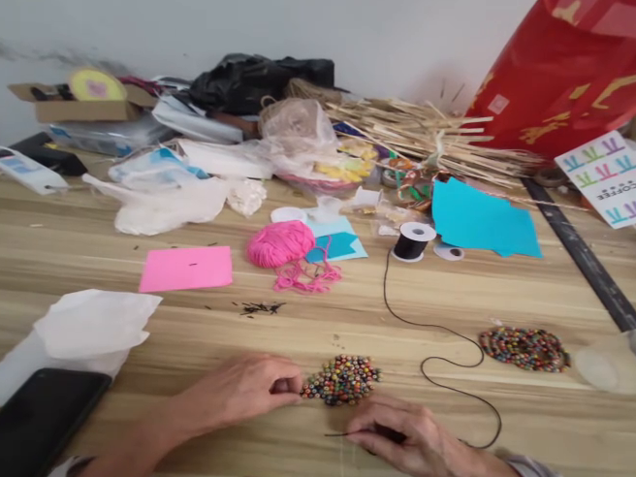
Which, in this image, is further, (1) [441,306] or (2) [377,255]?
(2) [377,255]

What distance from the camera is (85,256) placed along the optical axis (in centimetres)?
49.4

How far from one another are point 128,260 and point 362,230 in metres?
0.39

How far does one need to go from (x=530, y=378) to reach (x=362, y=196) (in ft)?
1.56

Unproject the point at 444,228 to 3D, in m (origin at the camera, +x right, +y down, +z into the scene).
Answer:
(0.250, -0.027, 0.585)

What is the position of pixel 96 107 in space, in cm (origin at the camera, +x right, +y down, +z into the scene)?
(-41.3, -31.7, 69.2)

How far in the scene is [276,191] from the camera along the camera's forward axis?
68.7 centimetres

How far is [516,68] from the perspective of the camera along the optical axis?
0.64m

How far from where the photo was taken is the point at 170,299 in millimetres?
422

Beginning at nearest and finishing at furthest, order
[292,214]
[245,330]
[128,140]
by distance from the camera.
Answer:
[245,330] → [292,214] → [128,140]

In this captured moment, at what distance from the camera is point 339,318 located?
0.40m

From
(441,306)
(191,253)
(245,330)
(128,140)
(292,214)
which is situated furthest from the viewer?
(128,140)

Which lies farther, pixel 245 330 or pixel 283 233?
pixel 283 233

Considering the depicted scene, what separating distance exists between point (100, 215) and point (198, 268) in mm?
238

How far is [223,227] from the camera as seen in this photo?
0.57 metres

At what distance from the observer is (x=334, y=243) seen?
534 mm

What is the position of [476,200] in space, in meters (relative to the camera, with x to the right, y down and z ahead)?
(0.350, -0.109, 0.664)

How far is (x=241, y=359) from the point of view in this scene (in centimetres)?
27.7

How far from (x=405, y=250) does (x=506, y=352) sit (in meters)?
0.25

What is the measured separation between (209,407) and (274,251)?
0.894ft

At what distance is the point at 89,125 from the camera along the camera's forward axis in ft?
2.40

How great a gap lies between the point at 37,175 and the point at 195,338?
0.52 meters

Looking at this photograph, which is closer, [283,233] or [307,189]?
[283,233]
